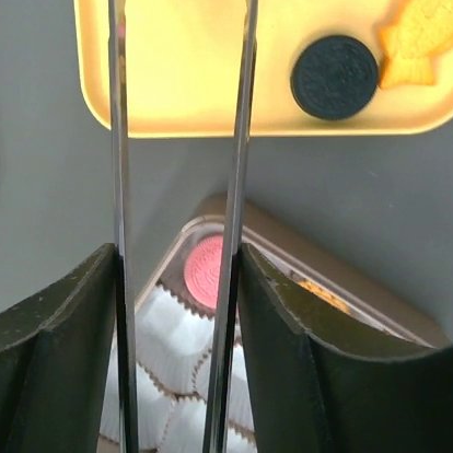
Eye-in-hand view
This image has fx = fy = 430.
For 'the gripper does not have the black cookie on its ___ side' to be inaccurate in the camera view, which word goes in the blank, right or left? Right.
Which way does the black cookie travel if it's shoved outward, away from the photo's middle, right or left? Right.
